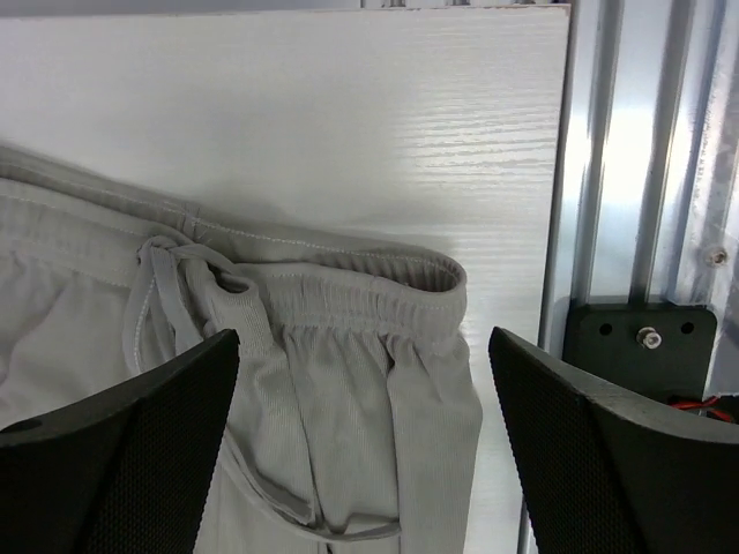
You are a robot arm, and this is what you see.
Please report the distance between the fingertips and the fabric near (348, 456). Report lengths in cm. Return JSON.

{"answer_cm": 12.6}

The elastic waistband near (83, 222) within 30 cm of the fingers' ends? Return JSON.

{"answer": true}

